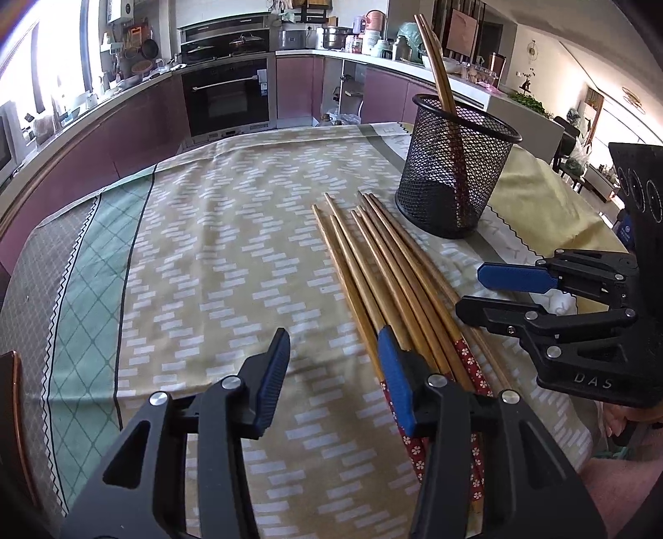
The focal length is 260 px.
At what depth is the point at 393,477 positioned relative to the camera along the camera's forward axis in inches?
3.48

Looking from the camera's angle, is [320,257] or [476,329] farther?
[320,257]

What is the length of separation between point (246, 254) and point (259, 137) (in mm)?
194

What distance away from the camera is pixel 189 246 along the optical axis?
0.171 meters

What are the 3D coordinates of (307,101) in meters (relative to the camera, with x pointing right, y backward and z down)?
(-0.245, -2.056, -1.595)

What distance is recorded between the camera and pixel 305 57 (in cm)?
168.2

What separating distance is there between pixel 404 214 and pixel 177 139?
2.458 m

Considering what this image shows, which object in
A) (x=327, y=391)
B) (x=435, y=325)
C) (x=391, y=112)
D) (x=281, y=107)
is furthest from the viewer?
(x=281, y=107)

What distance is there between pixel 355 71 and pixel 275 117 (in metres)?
1.062

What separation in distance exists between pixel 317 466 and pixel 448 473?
0.075 metres

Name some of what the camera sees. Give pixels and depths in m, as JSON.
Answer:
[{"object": "table", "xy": [206, 248], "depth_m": 0.170}]

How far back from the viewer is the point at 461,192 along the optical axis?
6.54 inches

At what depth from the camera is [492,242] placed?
19.7 centimetres

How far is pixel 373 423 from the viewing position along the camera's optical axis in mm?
107

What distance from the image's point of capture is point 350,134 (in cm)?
30.9

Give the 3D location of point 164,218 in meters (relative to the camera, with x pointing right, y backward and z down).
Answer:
(-0.152, -0.190, -0.045)

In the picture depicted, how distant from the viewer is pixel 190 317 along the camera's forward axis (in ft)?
0.446

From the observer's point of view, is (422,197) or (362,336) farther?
(422,197)
